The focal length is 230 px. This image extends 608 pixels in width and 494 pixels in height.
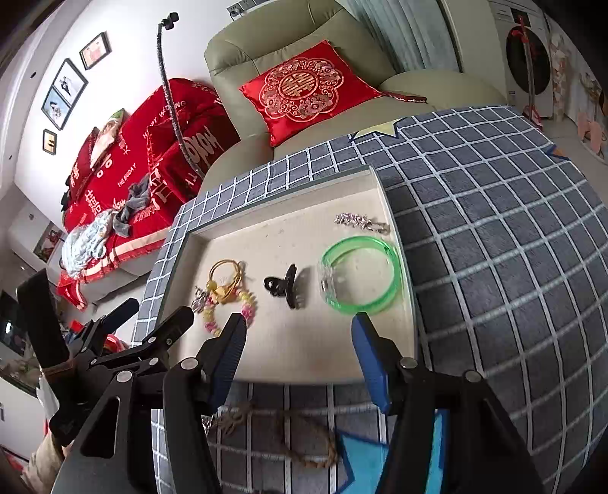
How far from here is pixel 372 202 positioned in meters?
0.248

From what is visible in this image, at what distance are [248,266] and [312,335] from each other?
0.124 m

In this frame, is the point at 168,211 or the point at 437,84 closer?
the point at 437,84

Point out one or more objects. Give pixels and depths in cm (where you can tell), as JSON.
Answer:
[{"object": "grey grid-patterned cloth", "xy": [494, 247], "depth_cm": 15.6}, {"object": "green bangle", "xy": [361, 274]}, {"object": "cream tray", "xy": [312, 361], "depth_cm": 18.4}, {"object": "silver star clip", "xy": [361, 220], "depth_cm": 23.1}, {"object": "brown braided cord", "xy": [281, 429]}]

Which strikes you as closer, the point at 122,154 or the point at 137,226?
the point at 137,226

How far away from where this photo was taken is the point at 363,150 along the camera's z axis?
31.3 centimetres

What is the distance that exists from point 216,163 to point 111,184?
1.442 meters

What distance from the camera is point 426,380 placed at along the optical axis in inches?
2.52

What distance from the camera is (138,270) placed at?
4.331 feet

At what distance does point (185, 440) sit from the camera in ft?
0.138

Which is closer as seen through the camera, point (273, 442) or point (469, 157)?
point (273, 442)

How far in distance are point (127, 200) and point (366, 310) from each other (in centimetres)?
141.5

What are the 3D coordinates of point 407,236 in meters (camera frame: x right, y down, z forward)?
(0.106, -0.022, 0.208)

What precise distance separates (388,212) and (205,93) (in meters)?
1.495

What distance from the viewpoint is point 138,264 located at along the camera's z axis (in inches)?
49.13

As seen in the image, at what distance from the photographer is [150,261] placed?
4.025 ft

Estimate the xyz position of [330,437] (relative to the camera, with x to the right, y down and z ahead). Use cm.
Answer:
(2.5, 13.5, 13.8)

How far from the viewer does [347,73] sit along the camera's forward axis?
2.027ft
